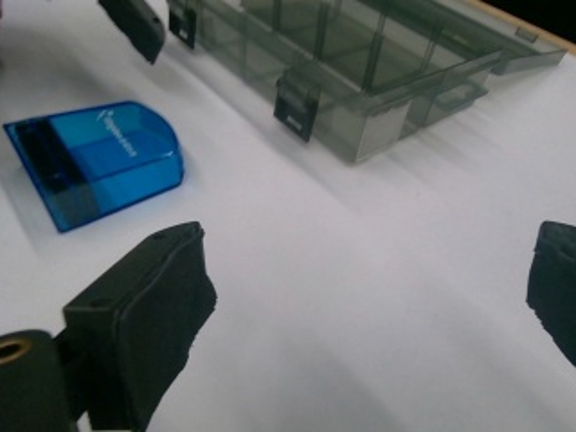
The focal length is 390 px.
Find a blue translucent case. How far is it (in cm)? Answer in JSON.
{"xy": [101, 157], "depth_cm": 16.4}
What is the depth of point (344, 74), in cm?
26.3
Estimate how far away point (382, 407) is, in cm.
12.7
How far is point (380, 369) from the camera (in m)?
0.136
